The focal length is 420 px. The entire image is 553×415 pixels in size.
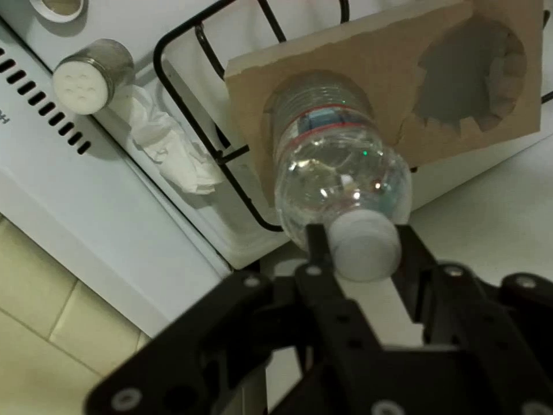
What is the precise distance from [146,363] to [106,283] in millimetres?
325

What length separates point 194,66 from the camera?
39.3cm

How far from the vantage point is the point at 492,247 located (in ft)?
1.337

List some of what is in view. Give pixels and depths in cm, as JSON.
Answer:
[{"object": "cap", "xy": [365, 248], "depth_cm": 15.7}]

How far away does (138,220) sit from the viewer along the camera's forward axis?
1.383 ft

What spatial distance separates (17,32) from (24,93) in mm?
60

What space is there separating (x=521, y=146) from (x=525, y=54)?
7.61 inches

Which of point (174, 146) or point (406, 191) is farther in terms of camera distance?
point (174, 146)

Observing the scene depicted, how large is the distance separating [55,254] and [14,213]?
47 millimetres

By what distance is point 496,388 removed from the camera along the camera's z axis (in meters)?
0.073

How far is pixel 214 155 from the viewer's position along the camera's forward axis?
1.392 feet

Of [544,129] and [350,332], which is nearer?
[350,332]

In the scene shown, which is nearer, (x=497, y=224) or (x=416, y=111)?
(x=416, y=111)

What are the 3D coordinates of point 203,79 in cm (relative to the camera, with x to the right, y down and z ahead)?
(-6.9, -12.1, 39.9)

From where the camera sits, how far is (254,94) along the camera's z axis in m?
0.302

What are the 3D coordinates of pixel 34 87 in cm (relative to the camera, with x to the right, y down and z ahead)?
(-20.9, -10.4, 36.7)

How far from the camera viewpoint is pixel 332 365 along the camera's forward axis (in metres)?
0.083

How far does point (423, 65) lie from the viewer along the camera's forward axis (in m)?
0.299
